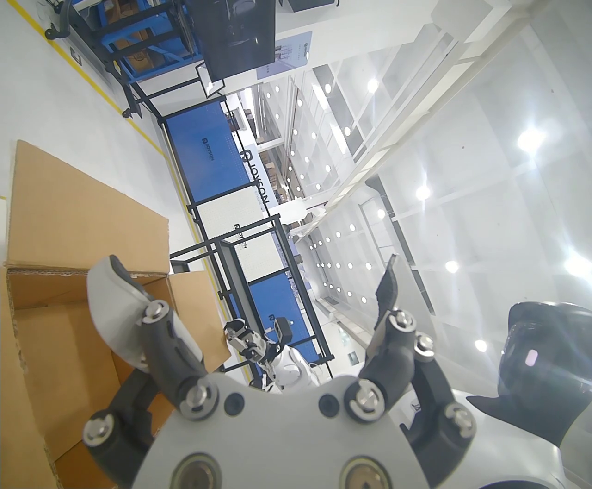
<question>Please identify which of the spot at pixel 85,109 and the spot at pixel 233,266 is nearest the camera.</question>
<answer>spot at pixel 233,266</answer>
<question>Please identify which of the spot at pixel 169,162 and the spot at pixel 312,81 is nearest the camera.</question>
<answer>spot at pixel 169,162</answer>
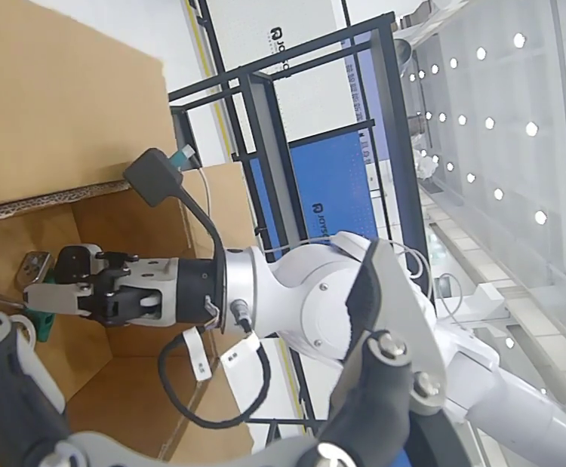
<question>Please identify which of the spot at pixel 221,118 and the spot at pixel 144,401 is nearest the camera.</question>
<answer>spot at pixel 144,401</answer>
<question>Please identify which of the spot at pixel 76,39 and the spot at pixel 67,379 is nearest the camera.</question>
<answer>spot at pixel 76,39</answer>
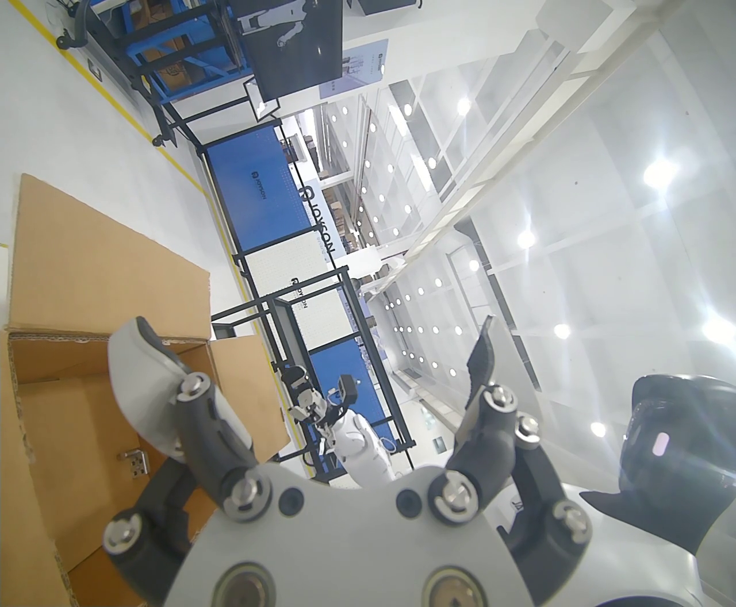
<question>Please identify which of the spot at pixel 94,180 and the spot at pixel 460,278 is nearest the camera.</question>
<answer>spot at pixel 94,180</answer>
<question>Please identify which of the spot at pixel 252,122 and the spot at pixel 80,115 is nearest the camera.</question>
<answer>spot at pixel 80,115</answer>
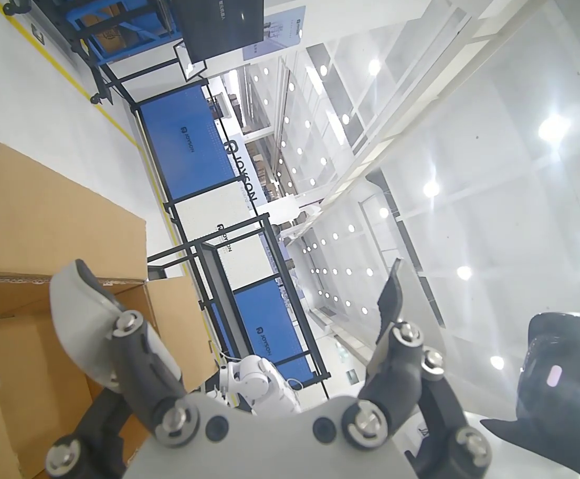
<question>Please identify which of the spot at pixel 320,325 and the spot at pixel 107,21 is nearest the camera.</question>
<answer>spot at pixel 107,21</answer>
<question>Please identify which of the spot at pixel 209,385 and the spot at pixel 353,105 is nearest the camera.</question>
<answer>spot at pixel 209,385</answer>
